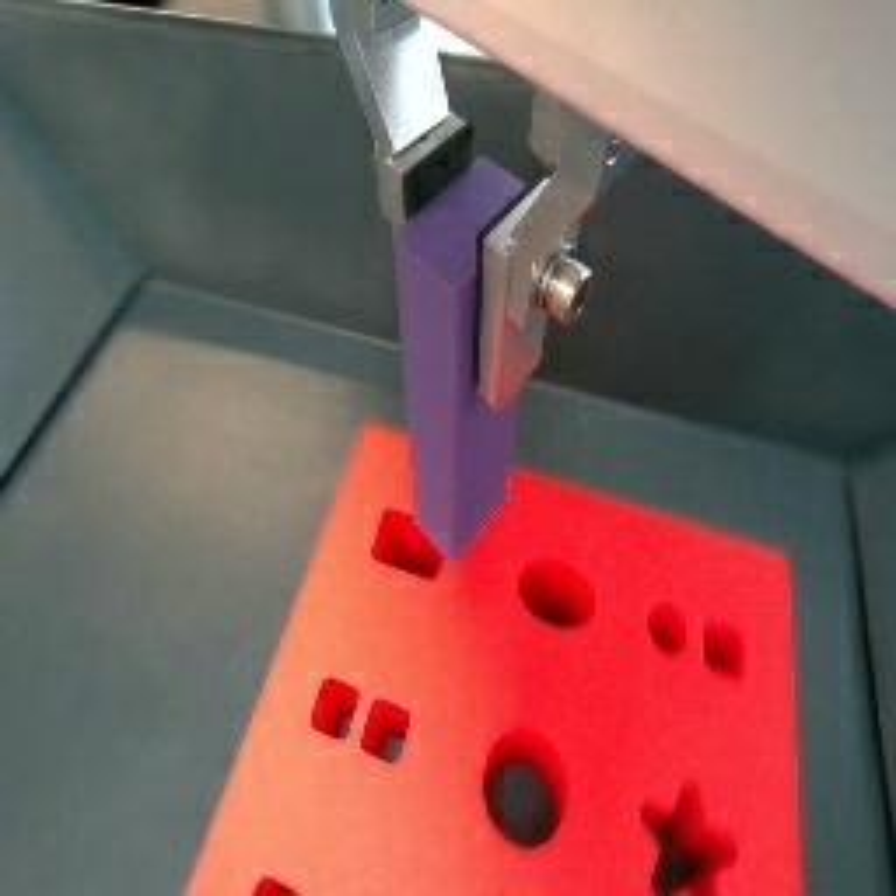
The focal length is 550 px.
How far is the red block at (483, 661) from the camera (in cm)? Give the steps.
Physical size ≈ 23.9 cm
Edges: (274, 661), (792, 661)
Size in pixels = 792 − 274 = 518 px
Distance = focal length × physical size ÷ size in pixels = 550 × 23.9 ÷ 518 = 25.4 cm
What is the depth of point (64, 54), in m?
0.368
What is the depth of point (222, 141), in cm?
36.9
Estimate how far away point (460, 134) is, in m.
0.131
